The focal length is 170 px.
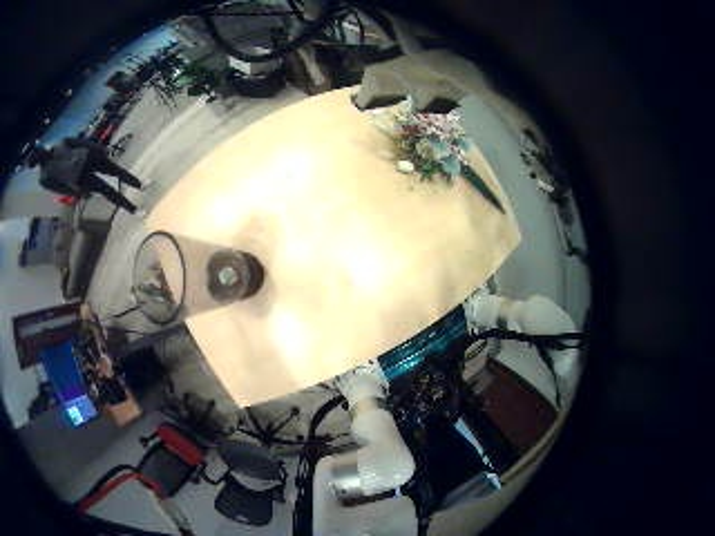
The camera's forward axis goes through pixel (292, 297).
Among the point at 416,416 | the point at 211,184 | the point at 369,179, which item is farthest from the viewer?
the point at 416,416

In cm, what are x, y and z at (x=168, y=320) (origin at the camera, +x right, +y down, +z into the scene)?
(-14.6, 2.8, 16.9)

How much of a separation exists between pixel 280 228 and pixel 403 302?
34.8cm

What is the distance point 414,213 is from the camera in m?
0.324

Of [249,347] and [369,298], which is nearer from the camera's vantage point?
[369,298]

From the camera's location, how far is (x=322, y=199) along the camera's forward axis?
360 mm

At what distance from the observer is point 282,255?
1.293 ft

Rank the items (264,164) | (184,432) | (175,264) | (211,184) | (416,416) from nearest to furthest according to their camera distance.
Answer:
(175,264)
(264,164)
(211,184)
(416,416)
(184,432)

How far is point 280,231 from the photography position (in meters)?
0.387

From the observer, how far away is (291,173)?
36.2 centimetres

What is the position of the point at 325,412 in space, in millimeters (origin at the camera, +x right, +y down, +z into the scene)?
(111, 384, 482)

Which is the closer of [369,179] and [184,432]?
[369,179]

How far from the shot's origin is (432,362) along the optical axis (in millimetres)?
401

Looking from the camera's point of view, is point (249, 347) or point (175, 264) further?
point (249, 347)

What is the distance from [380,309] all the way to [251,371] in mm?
389

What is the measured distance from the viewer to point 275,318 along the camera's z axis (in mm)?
418

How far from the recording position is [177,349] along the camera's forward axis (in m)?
1.431

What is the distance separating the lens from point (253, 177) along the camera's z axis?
378mm

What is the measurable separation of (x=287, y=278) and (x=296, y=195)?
0.206 metres

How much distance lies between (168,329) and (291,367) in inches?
41.69

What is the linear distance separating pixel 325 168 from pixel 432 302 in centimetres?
43.1

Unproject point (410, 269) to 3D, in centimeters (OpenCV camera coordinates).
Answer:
(28.3, -6.7, 34.5)

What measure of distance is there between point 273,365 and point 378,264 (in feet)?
1.222
